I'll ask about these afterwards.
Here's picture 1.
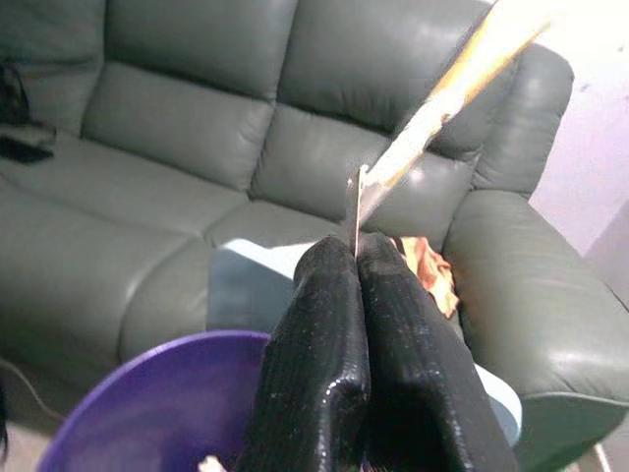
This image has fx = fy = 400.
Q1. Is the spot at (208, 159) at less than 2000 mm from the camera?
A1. yes

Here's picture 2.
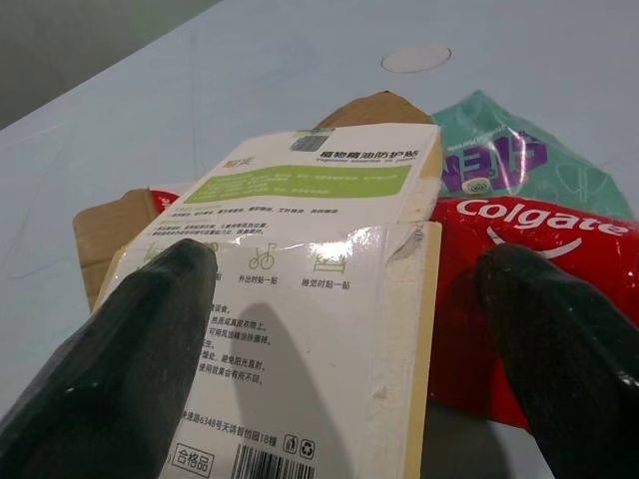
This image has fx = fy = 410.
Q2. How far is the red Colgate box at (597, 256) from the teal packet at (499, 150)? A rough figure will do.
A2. Close to 83 mm.

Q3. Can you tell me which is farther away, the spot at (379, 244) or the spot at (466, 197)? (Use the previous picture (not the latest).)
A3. I think the spot at (466, 197).

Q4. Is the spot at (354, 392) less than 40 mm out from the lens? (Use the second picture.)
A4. no

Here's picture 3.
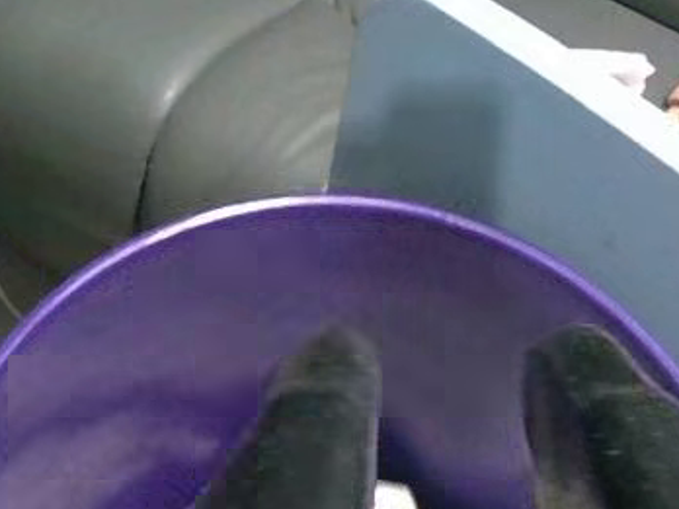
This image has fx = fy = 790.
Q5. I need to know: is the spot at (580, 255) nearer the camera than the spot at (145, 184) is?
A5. yes

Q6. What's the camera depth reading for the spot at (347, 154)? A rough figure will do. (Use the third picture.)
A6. 427 mm, roughly.

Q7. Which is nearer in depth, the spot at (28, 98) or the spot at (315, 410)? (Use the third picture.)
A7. The spot at (315, 410).

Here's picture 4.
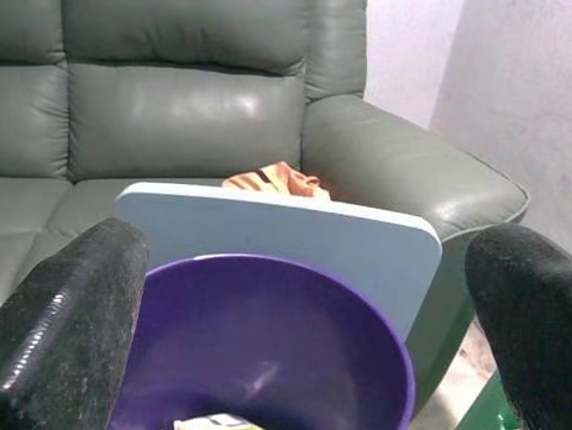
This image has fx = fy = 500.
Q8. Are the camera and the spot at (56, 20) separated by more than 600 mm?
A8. yes

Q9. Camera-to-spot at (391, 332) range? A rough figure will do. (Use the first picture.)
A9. Roughly 62 mm.

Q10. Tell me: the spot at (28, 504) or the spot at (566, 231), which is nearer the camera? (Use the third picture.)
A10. That would be the spot at (28, 504).

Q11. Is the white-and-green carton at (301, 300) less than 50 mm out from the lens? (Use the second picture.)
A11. no

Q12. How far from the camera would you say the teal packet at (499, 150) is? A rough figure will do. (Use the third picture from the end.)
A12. Around 171 mm.

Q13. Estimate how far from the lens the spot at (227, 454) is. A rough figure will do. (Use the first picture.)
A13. Estimated at 484 mm.

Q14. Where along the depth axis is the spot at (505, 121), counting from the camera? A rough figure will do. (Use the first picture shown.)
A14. Looks like 928 mm.

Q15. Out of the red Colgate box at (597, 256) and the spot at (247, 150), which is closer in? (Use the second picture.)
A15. The closer one is the red Colgate box at (597, 256).

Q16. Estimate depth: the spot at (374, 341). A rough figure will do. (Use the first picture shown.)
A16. The depth is 62 mm.

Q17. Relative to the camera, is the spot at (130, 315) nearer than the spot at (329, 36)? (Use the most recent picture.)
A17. yes

